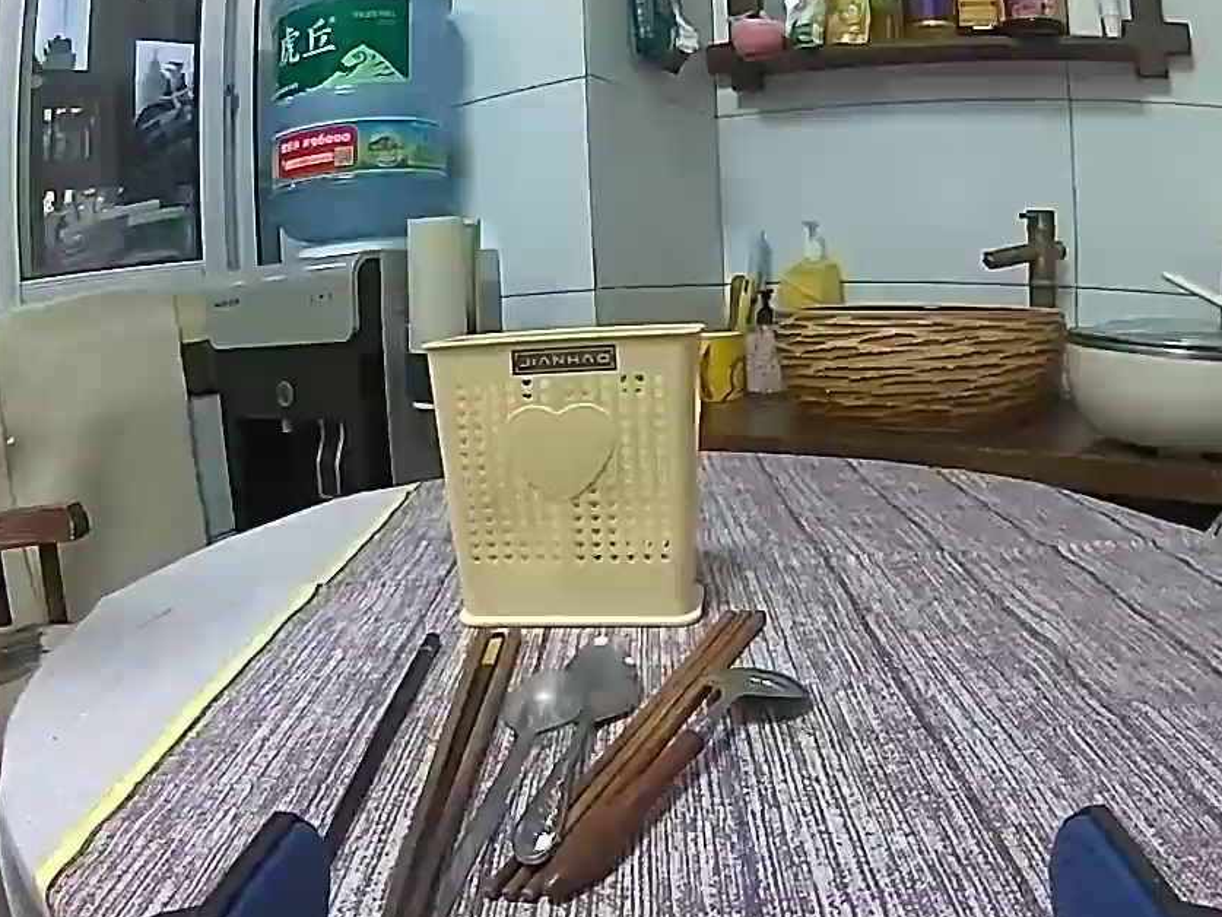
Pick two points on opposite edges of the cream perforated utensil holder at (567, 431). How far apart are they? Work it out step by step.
Physical size ~ 13.2 cm
Opposite edges: (444, 475), (697, 475)
Apparent size = 697 - 444 = 253 px
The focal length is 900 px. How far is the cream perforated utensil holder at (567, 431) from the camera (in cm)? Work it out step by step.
Depth = focal length * physical size / apparent size = 900 * 13.2 / 253 = 47.0 cm
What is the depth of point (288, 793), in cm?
31.5
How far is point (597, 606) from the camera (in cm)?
47.8
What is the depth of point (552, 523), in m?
0.465
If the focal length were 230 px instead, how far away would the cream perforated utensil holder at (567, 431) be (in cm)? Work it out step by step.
Depth = focal length * physical size / apparent size = 230 * 13.2 / 253 = 12.0 cm
